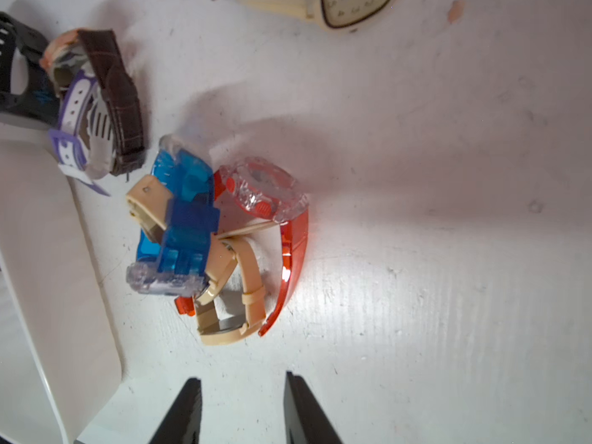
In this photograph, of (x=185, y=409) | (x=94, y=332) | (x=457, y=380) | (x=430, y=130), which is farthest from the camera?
(x=94, y=332)

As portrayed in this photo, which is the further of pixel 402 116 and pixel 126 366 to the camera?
pixel 126 366

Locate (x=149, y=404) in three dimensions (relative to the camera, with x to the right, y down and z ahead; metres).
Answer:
(-0.135, 0.158, 0.238)

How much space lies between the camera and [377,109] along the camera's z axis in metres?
0.137

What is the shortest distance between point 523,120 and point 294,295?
12.6cm

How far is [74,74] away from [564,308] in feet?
0.859

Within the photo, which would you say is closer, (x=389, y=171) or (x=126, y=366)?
(x=389, y=171)

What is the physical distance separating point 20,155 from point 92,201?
0.051 m

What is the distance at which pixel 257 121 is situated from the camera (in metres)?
0.151

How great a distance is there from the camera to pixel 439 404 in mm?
163

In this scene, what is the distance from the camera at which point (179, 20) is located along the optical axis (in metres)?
0.149

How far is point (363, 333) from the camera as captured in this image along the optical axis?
165mm

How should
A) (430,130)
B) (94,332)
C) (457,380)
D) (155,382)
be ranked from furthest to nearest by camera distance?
1. (155,382)
2. (94,332)
3. (457,380)
4. (430,130)

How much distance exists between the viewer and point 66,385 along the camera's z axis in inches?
6.96

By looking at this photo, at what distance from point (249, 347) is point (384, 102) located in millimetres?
158

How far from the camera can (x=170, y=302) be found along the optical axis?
0.201 metres

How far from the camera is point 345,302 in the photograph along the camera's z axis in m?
0.164

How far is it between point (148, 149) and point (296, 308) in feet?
0.441

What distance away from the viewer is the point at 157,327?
21.2 centimetres

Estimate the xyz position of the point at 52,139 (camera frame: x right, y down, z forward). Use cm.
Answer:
(-13.2, -4.2, 13.5)

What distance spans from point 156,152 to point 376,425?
0.208m

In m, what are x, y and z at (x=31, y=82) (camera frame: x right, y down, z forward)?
(-0.163, -0.081, 0.153)

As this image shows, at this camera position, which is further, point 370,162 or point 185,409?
point 370,162
